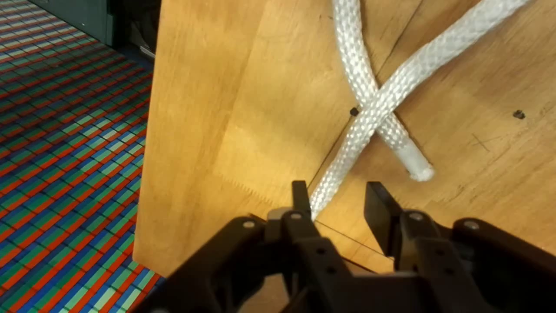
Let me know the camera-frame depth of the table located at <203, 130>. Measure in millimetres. 253 millimetres, roughly.
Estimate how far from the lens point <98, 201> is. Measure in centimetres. Roughly 73.0 centimetres from the viewpoint.
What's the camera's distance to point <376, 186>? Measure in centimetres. 16.4 centimetres from the camera.
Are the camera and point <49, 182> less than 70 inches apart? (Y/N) Y.
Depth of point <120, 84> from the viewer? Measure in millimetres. The depth is 1020 millimetres.
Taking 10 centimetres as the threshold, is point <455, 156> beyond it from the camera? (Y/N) Y.
